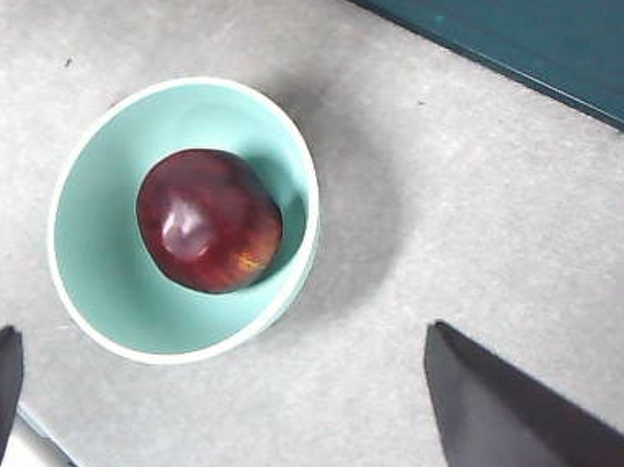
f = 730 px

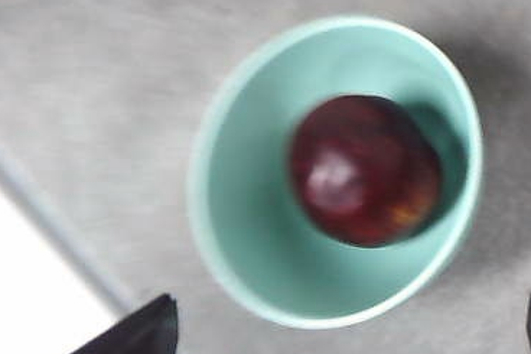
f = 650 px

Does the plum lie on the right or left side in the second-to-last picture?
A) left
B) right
A
